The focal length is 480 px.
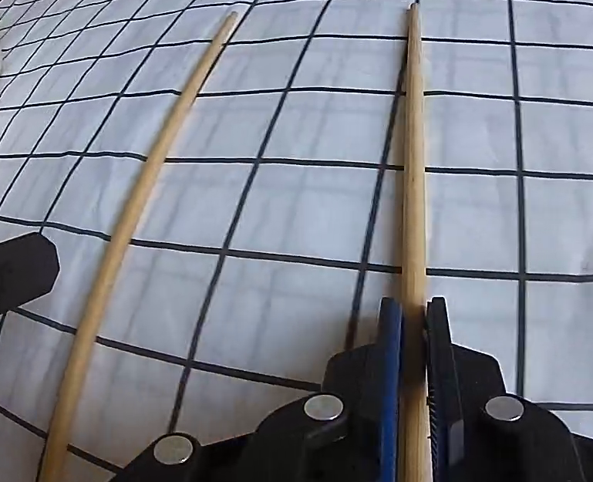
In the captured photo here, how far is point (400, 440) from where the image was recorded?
112 mm

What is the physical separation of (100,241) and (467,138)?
144 millimetres

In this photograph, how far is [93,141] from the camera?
213 millimetres

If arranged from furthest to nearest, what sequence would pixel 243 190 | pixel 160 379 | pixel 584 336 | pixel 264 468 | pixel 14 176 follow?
pixel 14 176, pixel 243 190, pixel 160 379, pixel 584 336, pixel 264 468

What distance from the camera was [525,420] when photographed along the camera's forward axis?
0.068m

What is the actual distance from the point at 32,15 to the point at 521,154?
1.418ft

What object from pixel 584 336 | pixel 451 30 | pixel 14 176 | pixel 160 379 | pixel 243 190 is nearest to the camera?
pixel 584 336

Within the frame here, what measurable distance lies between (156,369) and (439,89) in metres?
0.146

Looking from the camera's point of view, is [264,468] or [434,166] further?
[434,166]

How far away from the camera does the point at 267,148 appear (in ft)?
0.589

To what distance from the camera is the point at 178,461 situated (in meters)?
0.069

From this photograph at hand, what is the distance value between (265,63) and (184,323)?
126 mm

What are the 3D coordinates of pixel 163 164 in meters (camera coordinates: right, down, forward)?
(-0.056, -0.030, 0.190)

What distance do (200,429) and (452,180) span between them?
112mm

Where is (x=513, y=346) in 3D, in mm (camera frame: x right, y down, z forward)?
(57, 29, 116)

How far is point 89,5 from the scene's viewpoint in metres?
0.325

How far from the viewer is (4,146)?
0.241 meters

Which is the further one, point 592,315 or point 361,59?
point 361,59

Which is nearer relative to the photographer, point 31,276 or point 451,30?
point 31,276

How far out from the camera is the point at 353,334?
0.431ft

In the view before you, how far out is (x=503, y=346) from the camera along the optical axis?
0.383ft

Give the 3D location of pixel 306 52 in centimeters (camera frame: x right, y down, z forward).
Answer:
(0.2, -8.6, 20.7)
